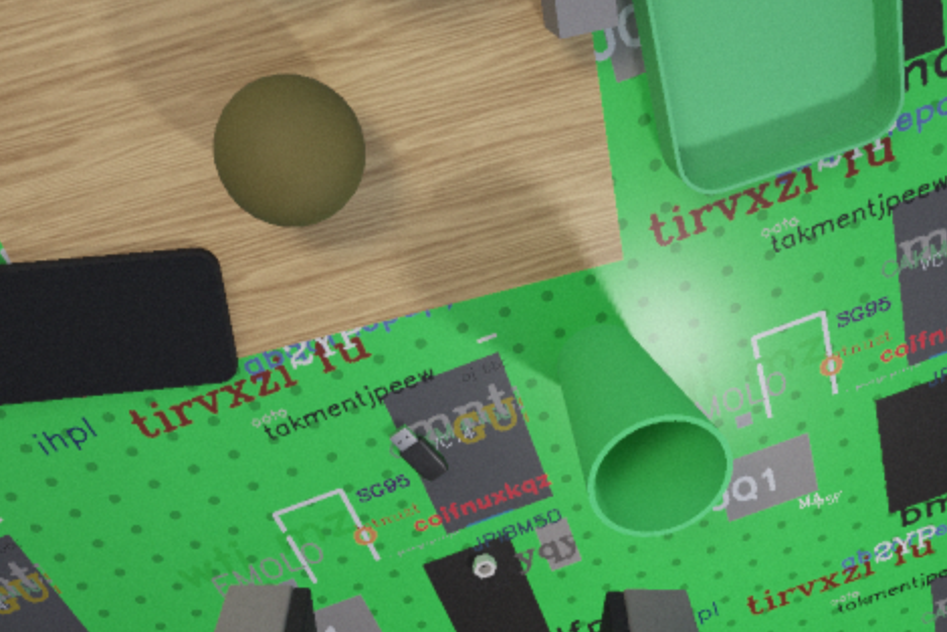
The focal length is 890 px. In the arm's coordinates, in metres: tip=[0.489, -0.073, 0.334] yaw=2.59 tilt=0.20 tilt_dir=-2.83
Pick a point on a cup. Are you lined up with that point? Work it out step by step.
Cup: at (651, 459)
Going straight down, the gripper lands at: (367, 73)
Error right in the picture ≈ 0.139 m
Error up in the picture ≈ -0.187 m
Picture right, in the arm's axes = (cos(yaw), sin(yaw)) = (cos(2.59), sin(2.59)) = (-0.852, 0.524)
Picture up, in the arm's axes = (-sin(yaw), cos(yaw)) = (-0.524, -0.852)
Move = error right × picture right + error up × picture up = 0.139 × (-0.852, 0.524) + (-0.187) × (-0.524, -0.852) = (-0.020, 0.232) m
Goal = tip + move = (0.489, -0.073) + (-0.020, 0.232) = (0.469, 0.159) m
Length of the move = √((-0.020)² + 0.232²) = 0.233 m
Lined up (within 0.02 m)? 0.233 ≥ 0.02, so no
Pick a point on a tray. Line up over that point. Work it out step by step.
Tray: at (764, 15)
Going straight down, the gripper lands at: (367, 73)
Error right in the picture ≈ 0.191 m
Error up in the picture ≈ 0.026 m
Picture right, in the arm's axes = (cos(yaw), sin(yaw)) = (cos(2.59), sin(2.59)) = (-0.852, 0.524)
Picture up, in the arm's axes = (-sin(yaw), cos(yaw)) = (-0.524, -0.852)
Move = error right × picture right + error up × picture up = 0.191 × (-0.852, 0.524) + 0.026 × (-0.524, -0.852) = (-0.176, 0.078) m
Goal = tip + move = (0.489, -0.073) + (-0.176, 0.078) = (0.313, 0.005) m
Length of the move = √((-0.176)² + 0.078²) = 0.193 m
Already lined up (within 0.02 m)? 0.193 ≥ 0.02, so no
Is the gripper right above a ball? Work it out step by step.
Ball: at (289, 150)
Going straight down, the gripper lands at: (367, 73)
Error right in the picture ≈ -0.034 m
Error up in the picture ≈ -0.017 m
Picture right, in the arm's axes = (cos(yaw), sin(yaw)) = (cos(2.59), sin(2.59)) = (-0.852, 0.524)
Picture up, in the arm's axes = (-sin(yaw), cos(yaw)) = (-0.524, -0.852)
Move = error right × picture right + error up × picture up = -0.034 × (-0.852, 0.524) + (-0.017) × (-0.524, -0.852) = (0.038, -0.003) m
Goal = tip + move = (0.489, -0.073) + (0.038, -0.003) = (0.527, -0.076) m
Length of the move = √(0.038² + (-0.003)²) = 0.038 m
Lined up (within 0.02 m)? 0.038 ≥ 0.02, so no
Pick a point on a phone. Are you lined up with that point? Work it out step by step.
Phone: at (65, 328)
Going straight down, the gripper lands at: (367, 73)
Error right in the picture ≈ -0.156 m
Error up in the picture ≈ -0.122 m
Picture right, in the arm's axes = (cos(yaw), sin(yaw)) = (cos(2.59), sin(2.59)) = (-0.852, 0.524)
Picture up, in the arm's axes = (-sin(yaw), cos(yaw)) = (-0.524, -0.852)
Move = error right × picture right + error up × picture up = -0.156 × (-0.852, 0.524) + (-0.122) × (-0.524, -0.852) = (0.197, 0.022) m
Goal = tip + move = (0.489, -0.073) + (0.197, 0.022) = (0.686, -0.051) m
Length of the move = √(0.197² + 0.022²) = 0.198 m
Lined up (within 0.02 m)? 0.198 ≥ 0.02, so no
